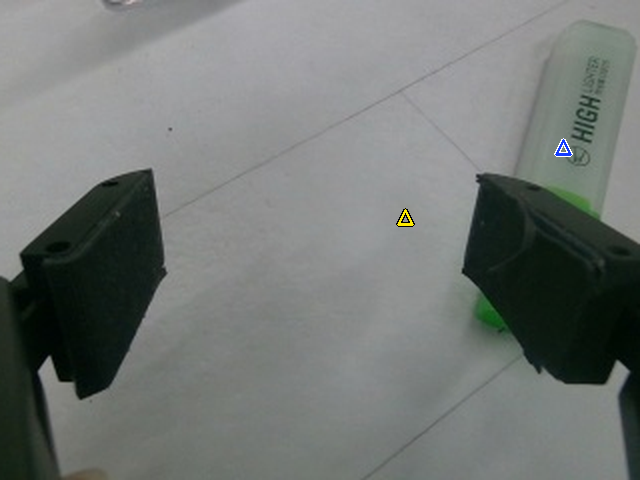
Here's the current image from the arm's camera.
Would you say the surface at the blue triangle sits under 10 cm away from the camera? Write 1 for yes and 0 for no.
0

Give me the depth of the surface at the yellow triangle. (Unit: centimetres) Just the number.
14.1

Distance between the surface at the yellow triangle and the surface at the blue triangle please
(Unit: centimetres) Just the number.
5.2

